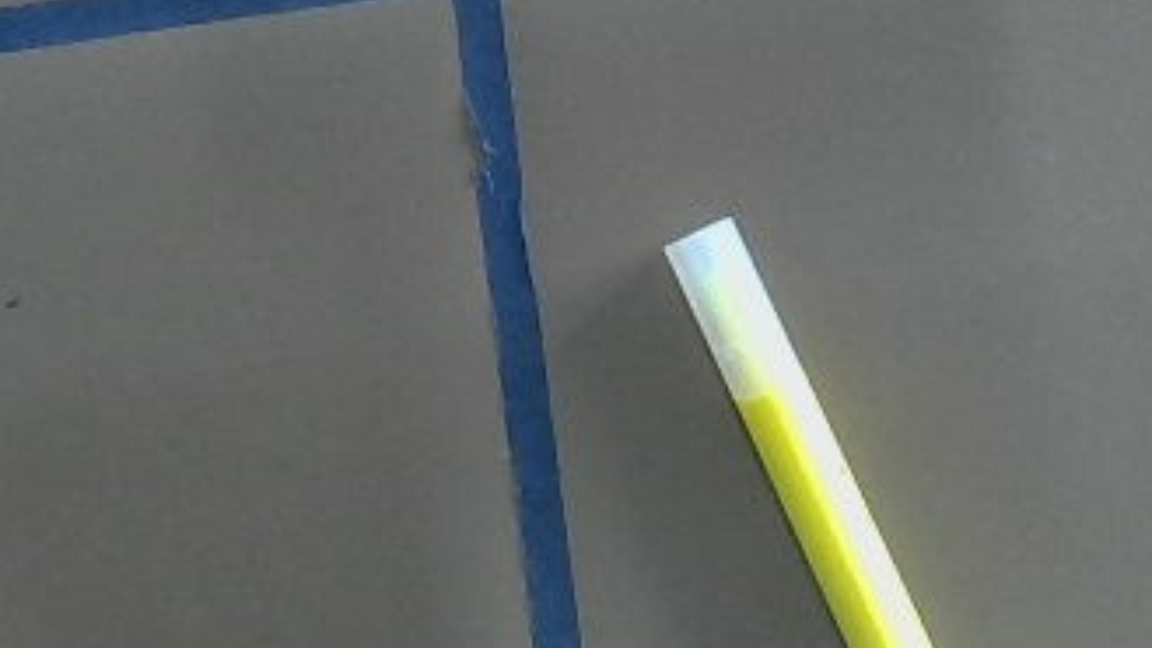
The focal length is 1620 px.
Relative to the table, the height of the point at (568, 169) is 0 centimetres.
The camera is 35 centimetres above the table.
